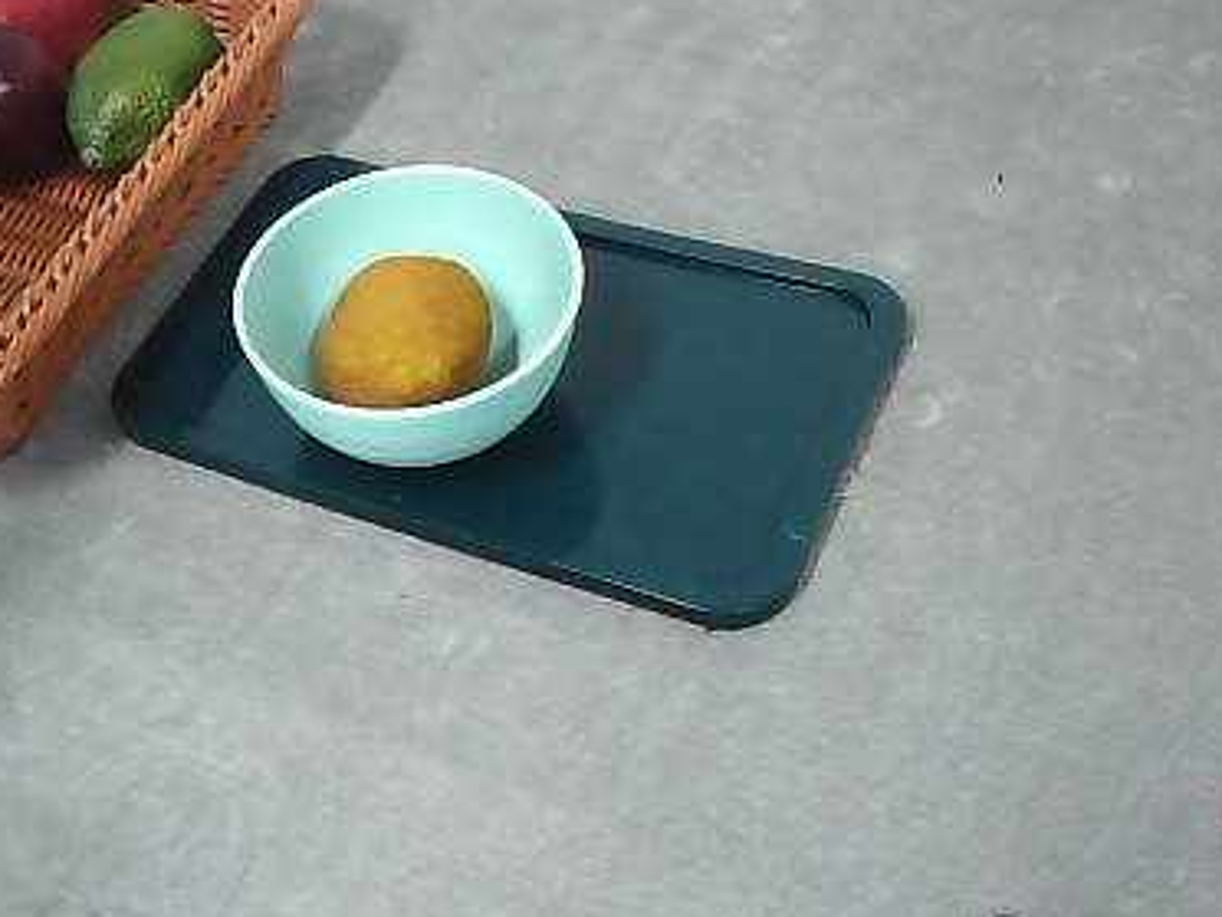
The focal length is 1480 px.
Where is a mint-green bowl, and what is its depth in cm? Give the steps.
Position in the image: (425, 208)
Opposite edges: (277, 403), (561, 214)
Size in pixels = sqrt((561 - 277)^2 + (403 - 214)^2) = 341 px
True size ≈ 12.1 cm
Distance = focal length * true size / size in pixels = 1480 * 12.1 / 341 = 52.5 cm
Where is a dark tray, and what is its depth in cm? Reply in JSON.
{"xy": [675, 478], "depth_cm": 51.4}
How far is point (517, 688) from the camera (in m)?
0.477
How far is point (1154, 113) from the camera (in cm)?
58.9
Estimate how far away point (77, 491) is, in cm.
54.7
